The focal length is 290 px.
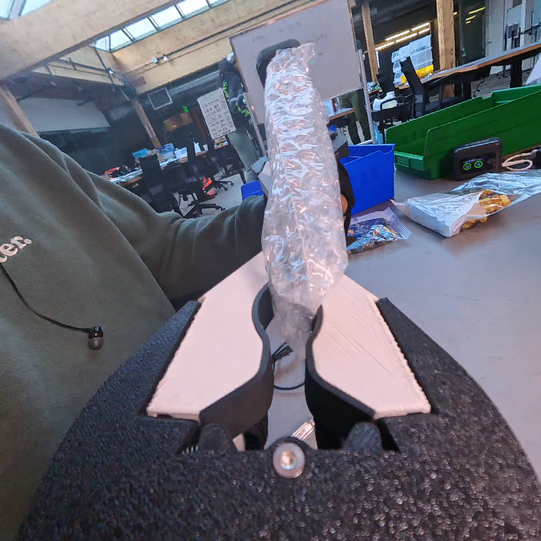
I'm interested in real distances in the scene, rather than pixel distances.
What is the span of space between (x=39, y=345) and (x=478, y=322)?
1.226 feet

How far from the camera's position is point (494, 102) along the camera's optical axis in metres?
0.688

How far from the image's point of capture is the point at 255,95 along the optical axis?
91.86 inches

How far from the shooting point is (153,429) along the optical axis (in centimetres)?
6.2

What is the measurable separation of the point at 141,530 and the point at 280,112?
0.139m

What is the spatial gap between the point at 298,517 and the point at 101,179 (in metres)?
0.477

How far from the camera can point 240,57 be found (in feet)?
7.271

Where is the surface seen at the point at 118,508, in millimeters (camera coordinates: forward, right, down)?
(47, -24, 37)

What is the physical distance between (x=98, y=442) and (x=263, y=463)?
34 mm

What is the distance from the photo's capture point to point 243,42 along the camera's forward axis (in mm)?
2182

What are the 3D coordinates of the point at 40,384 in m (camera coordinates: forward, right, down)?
(0.235, -0.174, 0.087)

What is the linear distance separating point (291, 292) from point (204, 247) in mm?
352

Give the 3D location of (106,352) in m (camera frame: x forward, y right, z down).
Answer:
(0.302, -0.161, 0.082)

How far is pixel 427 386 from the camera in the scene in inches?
2.59

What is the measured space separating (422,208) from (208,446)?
1.504 feet

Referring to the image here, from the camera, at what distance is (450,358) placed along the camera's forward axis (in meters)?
0.072

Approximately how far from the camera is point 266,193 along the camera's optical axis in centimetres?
22.5

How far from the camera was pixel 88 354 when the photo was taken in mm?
284
